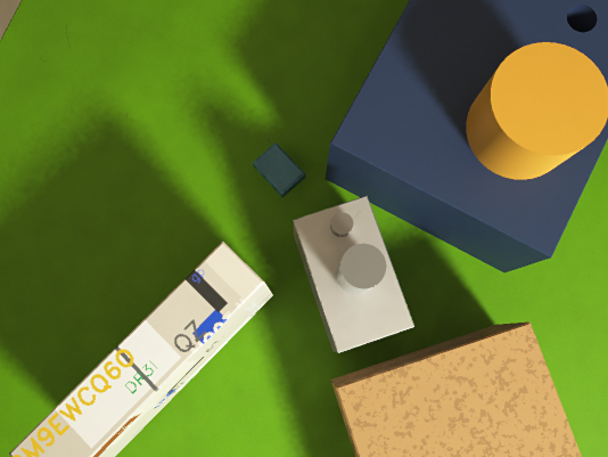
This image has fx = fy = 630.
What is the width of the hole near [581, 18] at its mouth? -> 1.5 cm
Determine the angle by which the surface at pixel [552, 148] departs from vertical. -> 88 degrees
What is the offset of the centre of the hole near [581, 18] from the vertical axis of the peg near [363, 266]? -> 16.4 cm
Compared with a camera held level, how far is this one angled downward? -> 80 degrees
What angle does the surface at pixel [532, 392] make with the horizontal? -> 0 degrees
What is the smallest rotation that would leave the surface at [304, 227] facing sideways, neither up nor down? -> 90 degrees
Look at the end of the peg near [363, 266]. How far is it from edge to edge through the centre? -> 1.9 cm
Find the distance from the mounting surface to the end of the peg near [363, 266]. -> 3.6 cm
